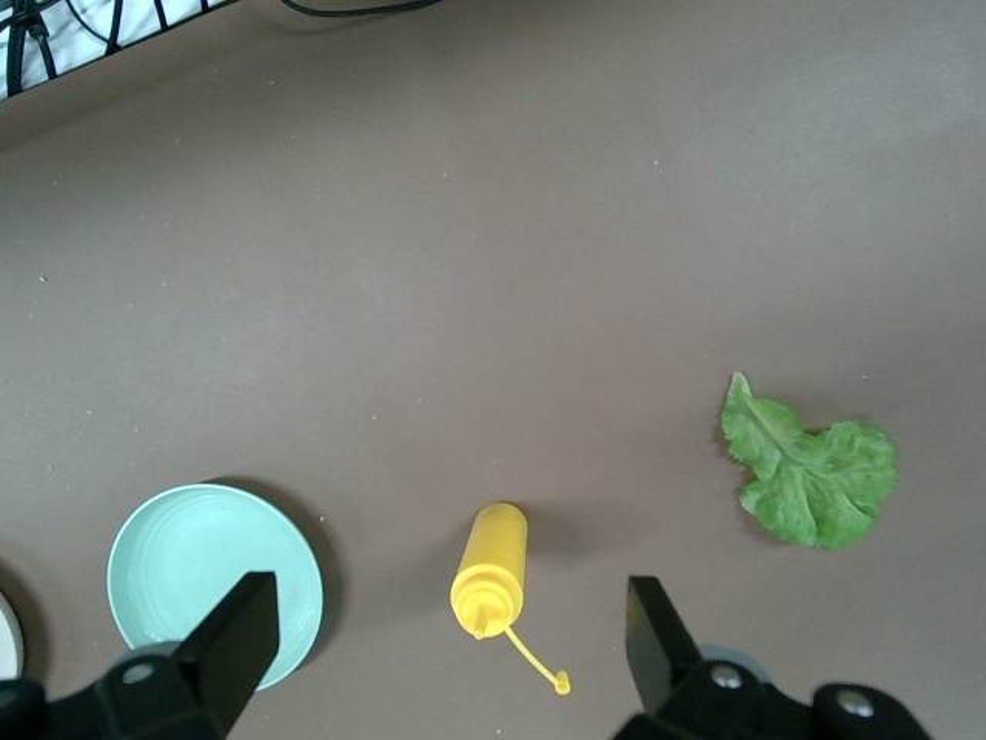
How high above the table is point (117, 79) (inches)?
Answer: 0.0
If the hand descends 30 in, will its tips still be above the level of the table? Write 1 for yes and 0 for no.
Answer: 0
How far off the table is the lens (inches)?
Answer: 19.9
